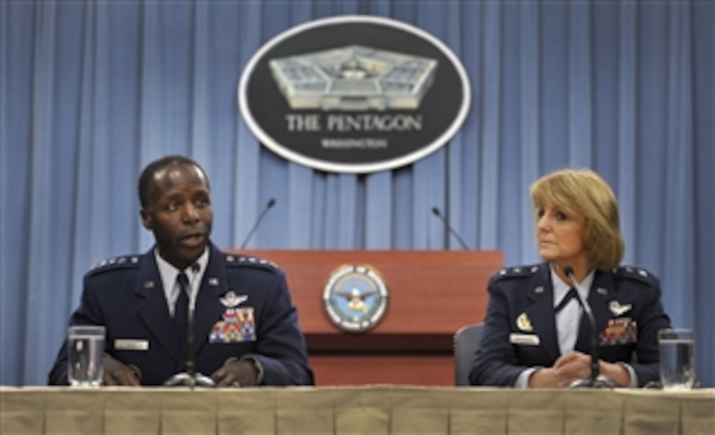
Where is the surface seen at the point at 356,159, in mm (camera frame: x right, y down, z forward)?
(-5, -273, 10595)

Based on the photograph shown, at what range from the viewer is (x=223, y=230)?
34.4 feet

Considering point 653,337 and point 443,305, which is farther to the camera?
point 443,305

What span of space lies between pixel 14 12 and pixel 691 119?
3.25 meters

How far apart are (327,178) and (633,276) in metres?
4.67

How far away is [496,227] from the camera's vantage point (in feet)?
34.4

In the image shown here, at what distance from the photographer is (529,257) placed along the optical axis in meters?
10.5

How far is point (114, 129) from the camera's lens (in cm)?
1064

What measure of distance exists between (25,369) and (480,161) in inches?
91.5

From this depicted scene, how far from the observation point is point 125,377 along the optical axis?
17.1 feet

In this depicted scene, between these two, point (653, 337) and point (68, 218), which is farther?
point (68, 218)

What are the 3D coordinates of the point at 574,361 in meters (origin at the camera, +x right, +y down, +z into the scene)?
(0.51, 0.33, 5.26)

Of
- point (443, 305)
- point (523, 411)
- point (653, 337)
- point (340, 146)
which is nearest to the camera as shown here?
point (523, 411)

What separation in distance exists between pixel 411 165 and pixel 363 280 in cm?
168

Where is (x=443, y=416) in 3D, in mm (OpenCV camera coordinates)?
(150, 348, 3942)

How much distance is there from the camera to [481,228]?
10.5 metres

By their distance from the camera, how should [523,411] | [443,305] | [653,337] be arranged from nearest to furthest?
[523,411] < [653,337] < [443,305]

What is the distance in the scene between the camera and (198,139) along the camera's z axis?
10525mm

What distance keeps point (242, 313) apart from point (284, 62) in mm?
4910

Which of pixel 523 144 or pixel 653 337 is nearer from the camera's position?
pixel 653 337

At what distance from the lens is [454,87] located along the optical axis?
34.6ft

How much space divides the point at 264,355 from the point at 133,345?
333 mm

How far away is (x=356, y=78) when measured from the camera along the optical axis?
35.2 feet
